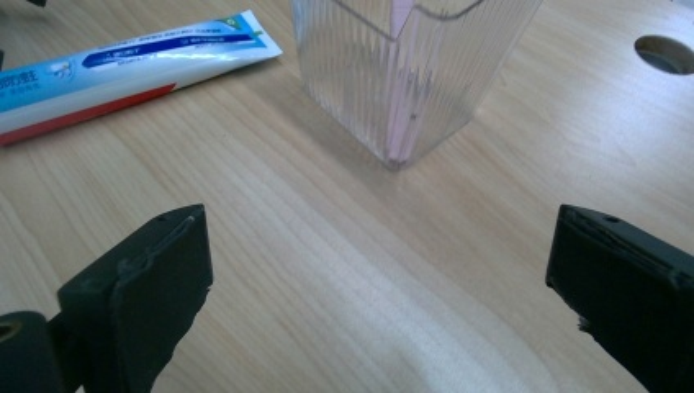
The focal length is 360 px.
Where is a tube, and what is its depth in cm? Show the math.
Pixel: (123, 74)
Edge pixels: (123, 42), (142, 101)
Size in the image = √((142 − 123)² + (101 − 42)²) = 62 px
Physical size ≈ 3.8 cm
Depth = focal length × physical size / size in the image = 360 × 3.8 / 62 = 22.1 cm
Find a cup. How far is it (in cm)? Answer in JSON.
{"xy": [401, 74], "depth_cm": 16.0}
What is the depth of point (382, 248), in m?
0.19
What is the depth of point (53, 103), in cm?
20.8
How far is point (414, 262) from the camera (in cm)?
19.1
